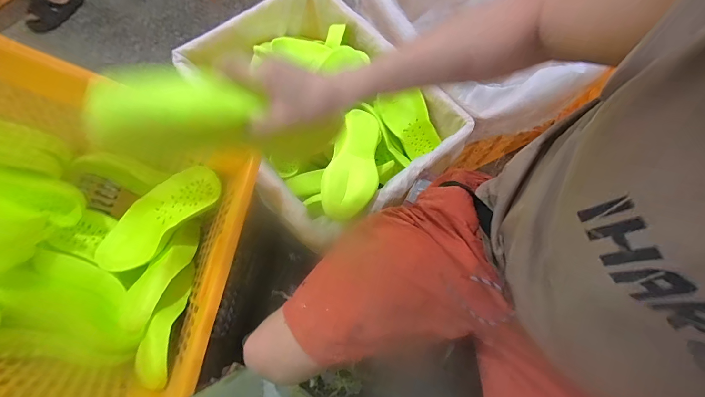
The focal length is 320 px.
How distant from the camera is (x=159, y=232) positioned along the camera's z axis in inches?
27.54

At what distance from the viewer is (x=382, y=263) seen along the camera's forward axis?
458mm

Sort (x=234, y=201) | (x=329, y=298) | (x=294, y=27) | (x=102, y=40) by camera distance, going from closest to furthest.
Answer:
(x=329, y=298) → (x=234, y=201) → (x=294, y=27) → (x=102, y=40)

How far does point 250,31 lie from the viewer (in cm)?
94.4

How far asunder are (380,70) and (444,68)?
7.4 centimetres

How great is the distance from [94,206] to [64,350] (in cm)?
30.2

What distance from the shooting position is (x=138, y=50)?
1441mm

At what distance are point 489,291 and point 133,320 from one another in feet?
2.029

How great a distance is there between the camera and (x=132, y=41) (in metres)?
1.455

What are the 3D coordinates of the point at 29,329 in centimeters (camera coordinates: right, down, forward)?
(-62.2, 25.1, 62.4)

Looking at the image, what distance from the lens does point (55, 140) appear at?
675 mm

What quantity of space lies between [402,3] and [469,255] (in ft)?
3.713

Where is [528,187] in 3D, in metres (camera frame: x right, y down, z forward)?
(0.204, -0.013, 0.374)

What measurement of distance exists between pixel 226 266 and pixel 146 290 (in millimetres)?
206

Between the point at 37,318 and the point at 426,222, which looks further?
the point at 37,318

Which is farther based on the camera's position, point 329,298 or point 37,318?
point 37,318

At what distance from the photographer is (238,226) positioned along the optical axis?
595 mm

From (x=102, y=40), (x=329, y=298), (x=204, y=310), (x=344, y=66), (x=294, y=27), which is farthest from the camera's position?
(x=102, y=40)

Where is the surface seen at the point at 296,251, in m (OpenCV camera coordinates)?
(-0.180, 0.171, 1.042)

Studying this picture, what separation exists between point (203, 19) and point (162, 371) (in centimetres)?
154.4

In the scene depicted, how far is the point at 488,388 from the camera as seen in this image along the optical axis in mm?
478

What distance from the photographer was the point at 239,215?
59.8 centimetres

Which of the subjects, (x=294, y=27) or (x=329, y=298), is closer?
(x=329, y=298)
